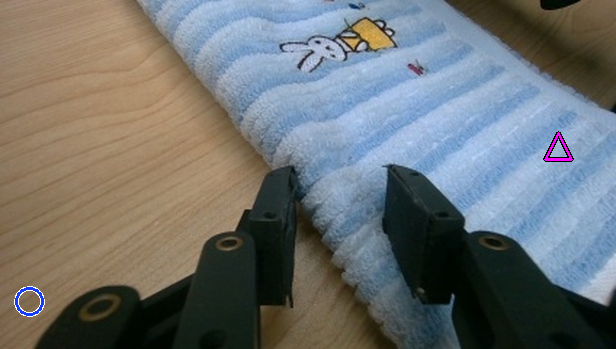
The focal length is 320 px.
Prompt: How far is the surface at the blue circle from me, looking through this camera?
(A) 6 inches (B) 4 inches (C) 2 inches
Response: B

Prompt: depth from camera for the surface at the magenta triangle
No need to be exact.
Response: 5 inches.

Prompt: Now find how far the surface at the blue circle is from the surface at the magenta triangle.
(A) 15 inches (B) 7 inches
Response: B

